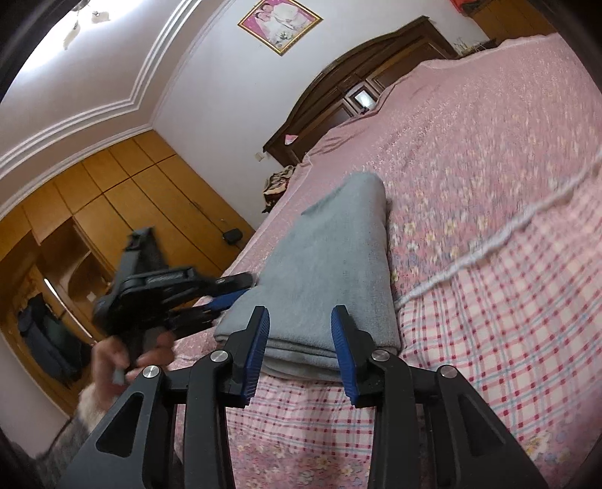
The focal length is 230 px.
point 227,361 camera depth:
0.08 m
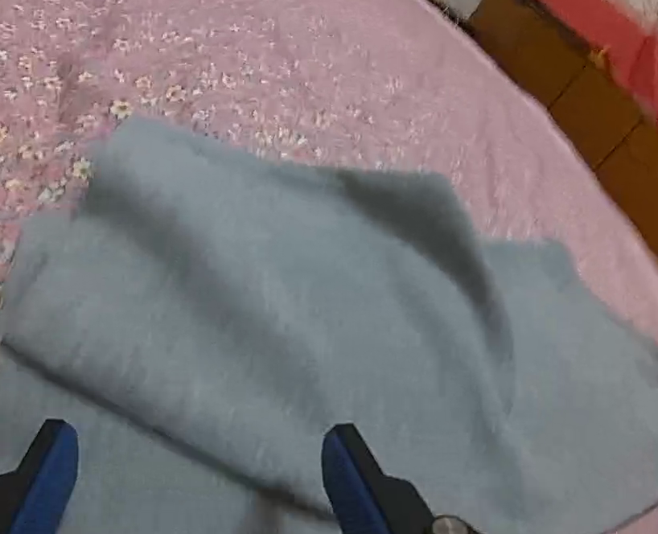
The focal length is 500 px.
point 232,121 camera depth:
0.22 m
